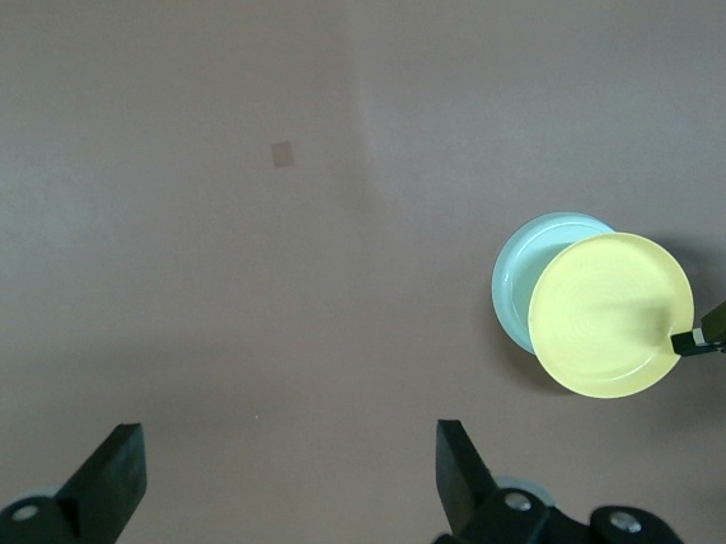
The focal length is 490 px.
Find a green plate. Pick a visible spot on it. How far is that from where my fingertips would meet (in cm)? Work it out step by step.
Where the fingertips would meet: at (292, 430), depth ≈ 16.4 cm
Green plate: at (520, 275), depth ≈ 57.3 cm
Forward = object depth - fingertip depth = 57.3 - 16.4 = 40.9 cm
Right of the fingertips ≈ 24.1 cm
Down from the fingertips ≈ -2.6 cm
Total distance = √(forward² + right² + down²) = √(40.9² + 24.1² + (-2.6)²) = 47.5 cm
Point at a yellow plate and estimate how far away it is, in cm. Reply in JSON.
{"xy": [609, 313], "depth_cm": 49.8}
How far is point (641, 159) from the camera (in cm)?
59.5
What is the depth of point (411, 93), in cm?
59.1
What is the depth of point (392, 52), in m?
0.59
